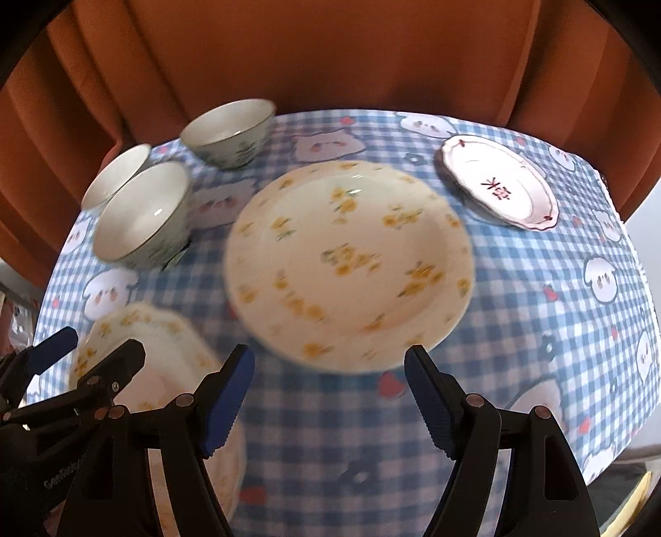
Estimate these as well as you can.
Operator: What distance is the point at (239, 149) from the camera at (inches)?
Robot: 9.7 in
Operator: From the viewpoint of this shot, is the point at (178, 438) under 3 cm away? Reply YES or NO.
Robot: NO
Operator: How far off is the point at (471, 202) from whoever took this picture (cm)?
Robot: 26.0 cm
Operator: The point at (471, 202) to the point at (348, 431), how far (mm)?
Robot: 275 mm
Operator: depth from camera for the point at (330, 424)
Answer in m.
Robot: 0.167 m
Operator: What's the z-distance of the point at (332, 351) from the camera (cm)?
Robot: 15.8 cm
